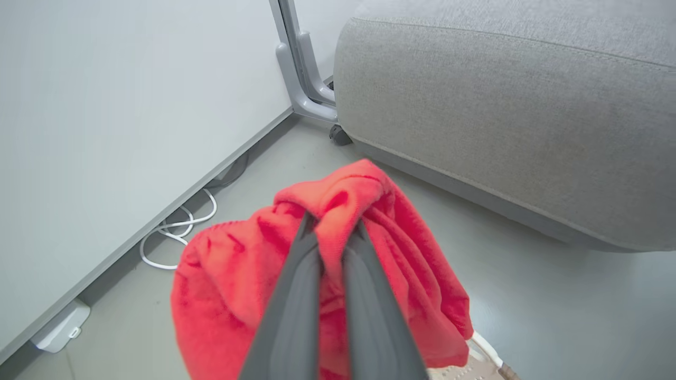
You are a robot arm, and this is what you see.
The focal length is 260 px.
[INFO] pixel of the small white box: <58, 328>
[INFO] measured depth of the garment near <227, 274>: 0.087 meters
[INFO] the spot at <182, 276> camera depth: 0.095 meters
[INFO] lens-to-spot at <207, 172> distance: 0.600 meters
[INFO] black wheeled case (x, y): no black wheeled case visible
